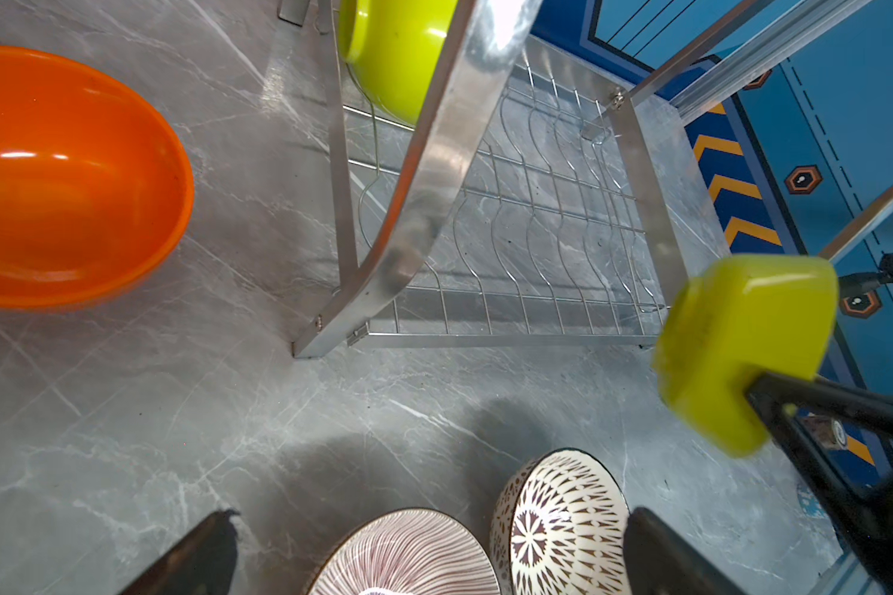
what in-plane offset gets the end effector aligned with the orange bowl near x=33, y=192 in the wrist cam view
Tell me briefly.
0.187 meters left and 0.047 meters up in the gripper frame.
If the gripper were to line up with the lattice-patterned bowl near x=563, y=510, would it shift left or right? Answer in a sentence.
For the lattice-patterned bowl near x=563, y=510, it's right.
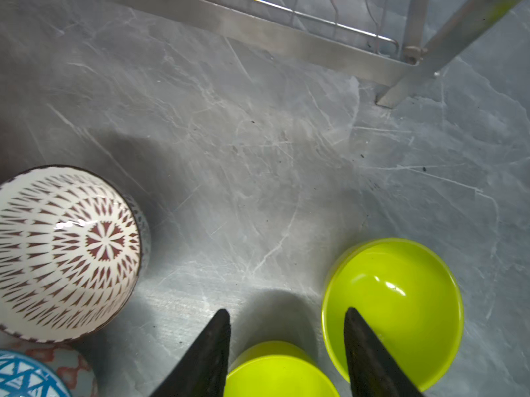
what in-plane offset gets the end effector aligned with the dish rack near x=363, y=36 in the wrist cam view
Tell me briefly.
0.081 meters right and 0.123 meters up in the gripper frame.
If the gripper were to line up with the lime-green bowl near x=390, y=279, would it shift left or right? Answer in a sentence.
For the lime-green bowl near x=390, y=279, it's right.
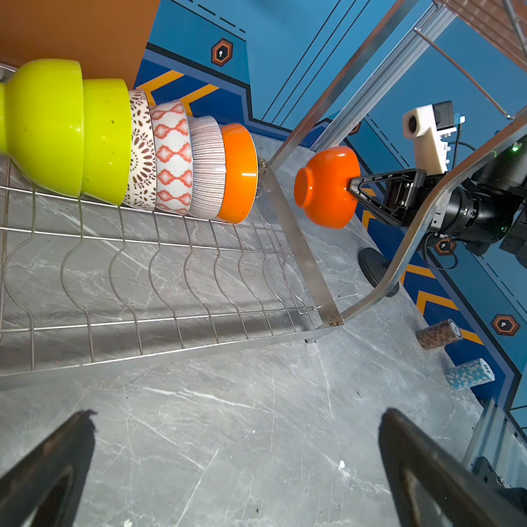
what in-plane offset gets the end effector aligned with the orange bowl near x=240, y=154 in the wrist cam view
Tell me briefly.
0.002 meters right and 0.036 meters up in the gripper frame.
